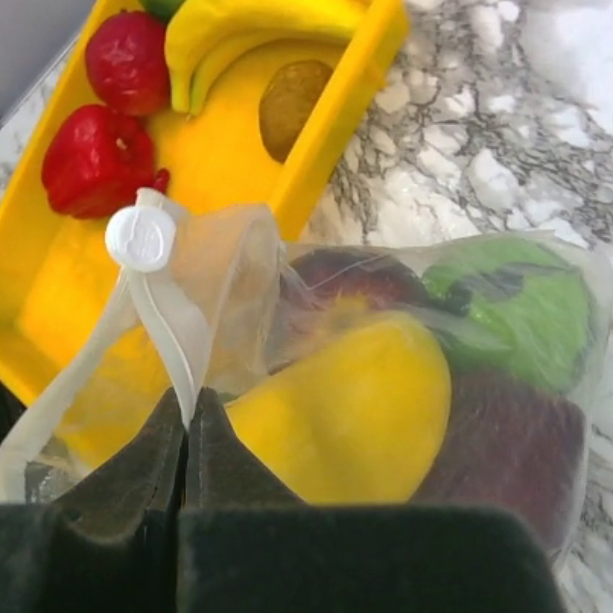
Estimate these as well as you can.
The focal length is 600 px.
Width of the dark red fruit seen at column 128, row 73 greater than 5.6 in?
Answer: no
